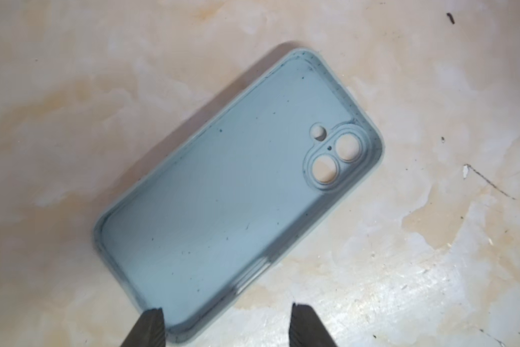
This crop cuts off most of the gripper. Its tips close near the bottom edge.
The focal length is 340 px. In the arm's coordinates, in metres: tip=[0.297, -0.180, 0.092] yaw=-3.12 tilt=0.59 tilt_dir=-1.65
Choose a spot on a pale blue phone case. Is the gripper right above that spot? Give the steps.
Pale blue phone case: pixel (234, 208)
Where the gripper would land: (212, 260)
Error right in the picture: about 0.012 m
Error up in the picture: about 0.025 m
Picture right, in the arm's axes = (cos(yaw), sin(yaw)) = (cos(-3.12), sin(-3.12)) = (-1.000, -0.022)
Picture up, in the arm's axes = (-sin(yaw), cos(yaw)) = (0.022, -1.000)
Move = error right * picture right + error up * picture up = 0.012 * (-1.000, -0.022) + 0.025 * (0.022, -1.000) = (-0.011, -0.025) m
New position = tip + move = (0.297, -0.180) + (-0.011, -0.025) = (0.286, -0.205) m
Distance to move = sqrt((-0.011)^2 + (-0.025)^2) = 0.027 m
Lined up (within 0.02 m)? 0.027 >= 0.02, so no
